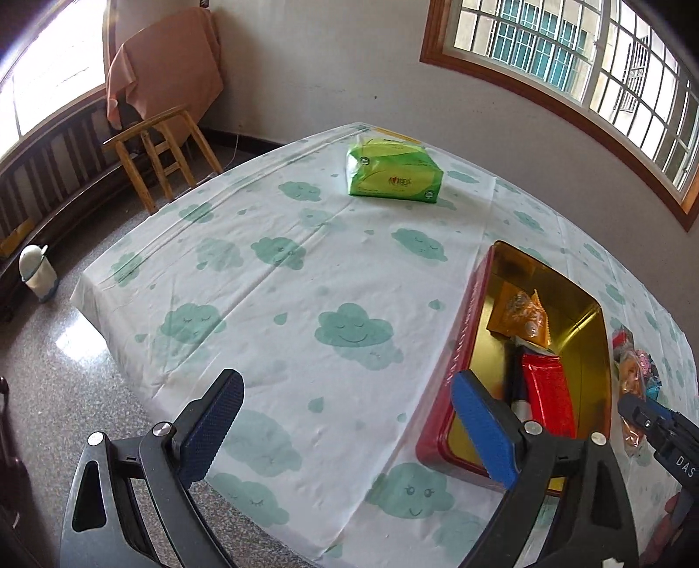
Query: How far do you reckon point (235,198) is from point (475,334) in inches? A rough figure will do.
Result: Around 14 inches, point to point.
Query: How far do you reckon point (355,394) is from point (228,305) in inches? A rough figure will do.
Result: Around 6 inches, point to point.
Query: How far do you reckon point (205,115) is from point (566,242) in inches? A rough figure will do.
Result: Around 104 inches, point to point.
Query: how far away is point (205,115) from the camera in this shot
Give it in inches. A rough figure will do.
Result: It's 69 inches away.
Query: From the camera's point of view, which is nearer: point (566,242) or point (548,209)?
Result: point (566,242)
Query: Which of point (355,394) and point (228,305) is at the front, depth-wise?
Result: Point (355,394), by the look of it.
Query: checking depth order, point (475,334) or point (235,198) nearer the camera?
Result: Point (475,334) is nearer.
